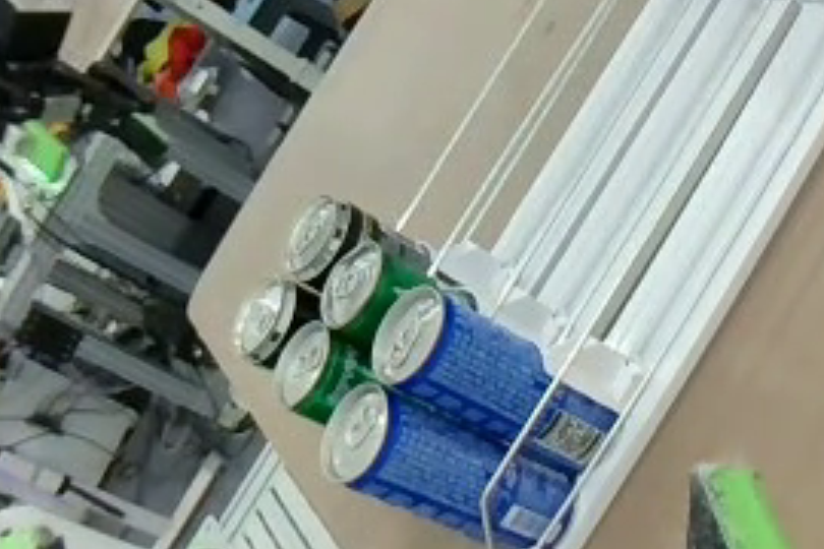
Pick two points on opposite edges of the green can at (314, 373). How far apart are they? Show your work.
True size ≈ 4.6 cm
Edges: (285, 399), (348, 345)
Apparent size = √((348 - 285)² + (399 - 345)²) = 83 px
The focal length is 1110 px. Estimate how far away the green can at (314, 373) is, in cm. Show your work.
Distance = focal length × true size / apparent size = 1110 × 4.6 / 83 = 61.5 cm
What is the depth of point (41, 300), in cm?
297.3
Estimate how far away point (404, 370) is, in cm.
51.8
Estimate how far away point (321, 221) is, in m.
0.65
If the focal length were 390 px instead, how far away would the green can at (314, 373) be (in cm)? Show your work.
Distance = focal length × true size / apparent size = 390 × 4.6 / 83 = 21.6 cm
